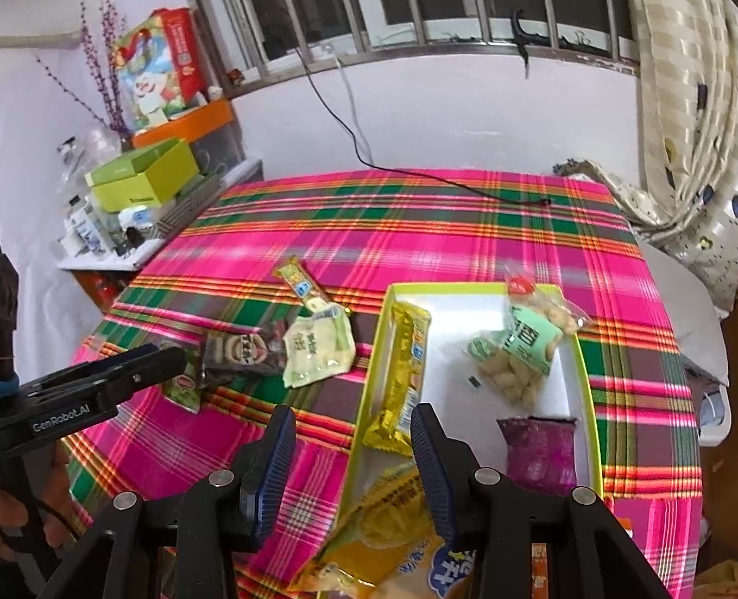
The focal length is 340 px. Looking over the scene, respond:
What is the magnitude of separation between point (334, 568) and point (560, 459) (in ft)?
0.449

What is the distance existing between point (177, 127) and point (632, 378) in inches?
37.10

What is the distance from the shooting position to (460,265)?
1.138 feet

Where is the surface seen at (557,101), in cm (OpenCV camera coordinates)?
(39.5, -41.8, 52.4)

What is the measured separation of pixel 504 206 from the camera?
424 mm

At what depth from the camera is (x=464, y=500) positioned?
0.225 ft

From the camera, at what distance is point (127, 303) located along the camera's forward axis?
0.440 metres

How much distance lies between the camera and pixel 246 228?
0.516 m

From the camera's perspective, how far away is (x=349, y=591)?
10.5 centimetres

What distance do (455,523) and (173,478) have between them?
0.264m

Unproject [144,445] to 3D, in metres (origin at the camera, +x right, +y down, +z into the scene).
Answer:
(-0.217, 0.138, 0.247)

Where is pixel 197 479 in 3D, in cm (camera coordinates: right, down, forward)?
(-13.9, 14.5, 21.7)

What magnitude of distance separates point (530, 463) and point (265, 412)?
20.5 centimetres

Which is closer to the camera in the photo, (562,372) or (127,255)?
(562,372)

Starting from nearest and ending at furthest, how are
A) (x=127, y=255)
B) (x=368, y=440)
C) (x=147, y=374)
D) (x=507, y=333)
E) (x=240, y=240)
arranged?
1. (x=147, y=374)
2. (x=368, y=440)
3. (x=507, y=333)
4. (x=240, y=240)
5. (x=127, y=255)

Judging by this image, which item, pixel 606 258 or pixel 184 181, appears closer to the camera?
pixel 606 258

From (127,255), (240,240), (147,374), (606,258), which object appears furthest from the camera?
(127,255)

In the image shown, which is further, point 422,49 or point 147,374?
point 422,49

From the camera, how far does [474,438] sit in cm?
20.8

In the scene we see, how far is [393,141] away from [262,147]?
0.387 metres

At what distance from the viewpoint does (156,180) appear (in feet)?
1.854

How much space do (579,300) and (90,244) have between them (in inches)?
37.47

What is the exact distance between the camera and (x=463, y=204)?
442 millimetres
